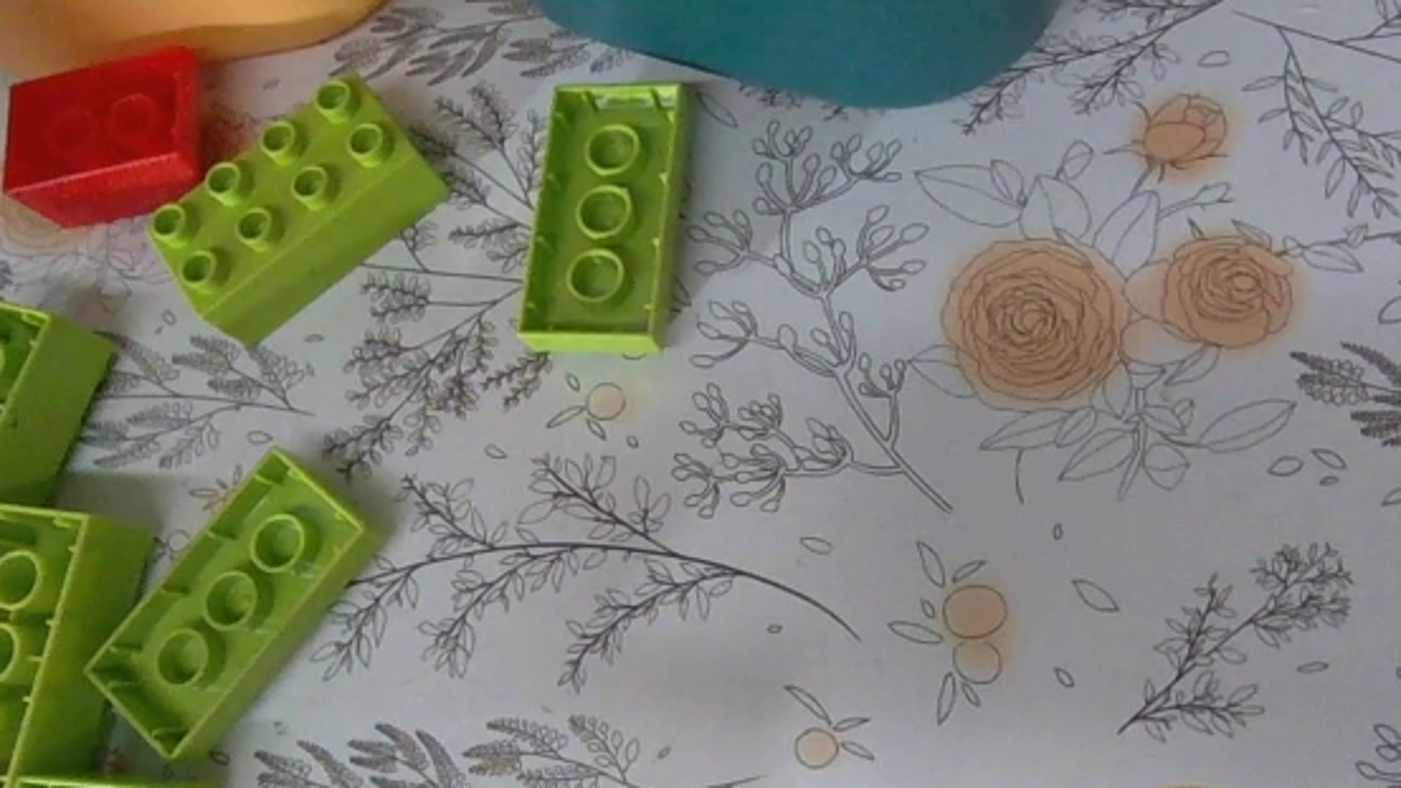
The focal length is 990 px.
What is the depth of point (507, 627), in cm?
21.7
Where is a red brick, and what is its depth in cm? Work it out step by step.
Position in the image: (110, 125)
Edges: (2, 167), (207, 118)
Span in pixels = √((207 − 2)² + (167 − 118)²) = 211 px
True span ≈ 5.1 cm
Distance from the camera = focal length × true span / span in pixels = 990 × 5.1 / 211 = 23.9 cm
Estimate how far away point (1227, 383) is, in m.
0.207
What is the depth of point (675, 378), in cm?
22.6
